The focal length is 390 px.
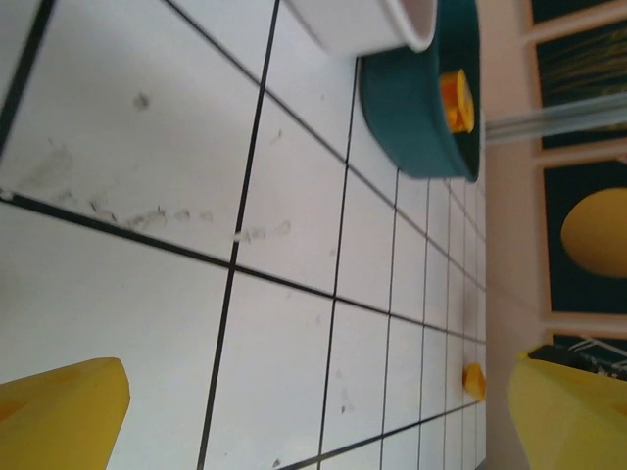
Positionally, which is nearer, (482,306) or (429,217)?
(429,217)

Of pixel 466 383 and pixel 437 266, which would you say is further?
pixel 466 383

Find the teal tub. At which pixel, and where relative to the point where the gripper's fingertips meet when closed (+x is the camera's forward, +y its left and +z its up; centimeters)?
(411, 108), offset (19.5, -7.3, 13.1)

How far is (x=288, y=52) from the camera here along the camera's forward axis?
0.767 feet

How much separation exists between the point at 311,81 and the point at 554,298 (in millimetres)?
707

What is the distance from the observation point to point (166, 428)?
0.150 metres

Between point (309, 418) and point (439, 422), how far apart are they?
294mm

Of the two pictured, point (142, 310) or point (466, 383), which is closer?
point (142, 310)

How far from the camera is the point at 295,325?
0.740 ft

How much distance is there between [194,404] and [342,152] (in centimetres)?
19.6

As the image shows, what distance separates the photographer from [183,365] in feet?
0.522

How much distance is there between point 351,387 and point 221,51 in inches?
9.04

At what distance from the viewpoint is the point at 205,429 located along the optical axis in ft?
0.546

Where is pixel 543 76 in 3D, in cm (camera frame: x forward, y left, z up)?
(73.3, -44.3, 30.7)

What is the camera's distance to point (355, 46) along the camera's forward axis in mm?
255

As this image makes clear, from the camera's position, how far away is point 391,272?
1.162 feet

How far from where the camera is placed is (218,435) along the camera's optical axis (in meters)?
0.173

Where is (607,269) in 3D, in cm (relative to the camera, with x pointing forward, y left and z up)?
(71.1, -55.0, -6.0)
